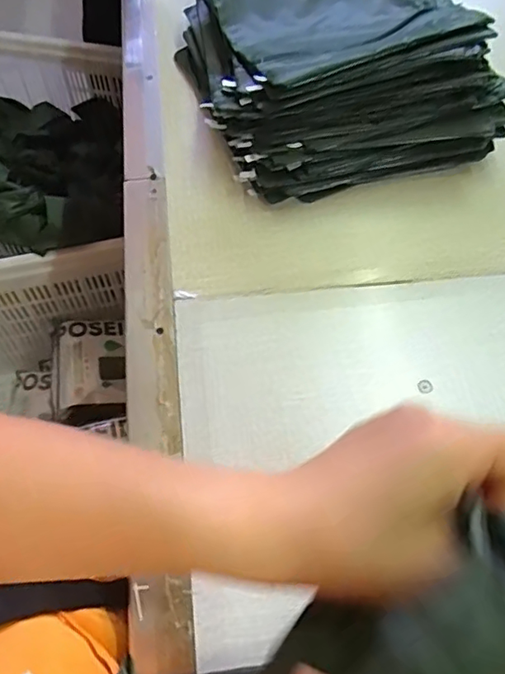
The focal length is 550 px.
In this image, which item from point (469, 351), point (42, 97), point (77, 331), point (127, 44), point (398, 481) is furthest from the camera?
point (42, 97)

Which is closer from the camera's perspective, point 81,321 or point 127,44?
point 127,44

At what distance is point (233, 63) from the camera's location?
2.118 feet

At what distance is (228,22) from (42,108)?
3.292ft

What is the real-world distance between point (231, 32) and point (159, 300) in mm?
374

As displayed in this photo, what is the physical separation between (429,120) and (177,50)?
0.362 metres

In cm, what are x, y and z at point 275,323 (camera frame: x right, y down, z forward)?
(2.3, -1.4, 56.7)

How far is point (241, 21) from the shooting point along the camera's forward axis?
69.1 centimetres

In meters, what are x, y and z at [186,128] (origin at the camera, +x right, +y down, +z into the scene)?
(-0.085, -0.267, 0.691)

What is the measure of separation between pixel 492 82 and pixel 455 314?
26.5 centimetres

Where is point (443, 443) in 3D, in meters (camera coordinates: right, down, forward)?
(0.072, 0.040, 0.213)

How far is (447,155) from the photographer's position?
0.636 meters

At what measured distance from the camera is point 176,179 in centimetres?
65.1

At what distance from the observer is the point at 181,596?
0.447 meters

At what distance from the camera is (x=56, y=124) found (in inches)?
58.97

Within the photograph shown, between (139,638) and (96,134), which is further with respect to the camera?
(96,134)

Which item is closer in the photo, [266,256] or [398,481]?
[398,481]

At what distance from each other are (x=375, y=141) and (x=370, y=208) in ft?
0.242

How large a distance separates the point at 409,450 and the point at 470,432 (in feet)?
0.078

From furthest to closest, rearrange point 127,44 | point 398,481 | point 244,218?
point 127,44, point 244,218, point 398,481

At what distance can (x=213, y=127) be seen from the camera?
2.086ft

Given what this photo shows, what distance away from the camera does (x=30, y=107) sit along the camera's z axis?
150.0 cm

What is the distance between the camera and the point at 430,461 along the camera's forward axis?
211 millimetres
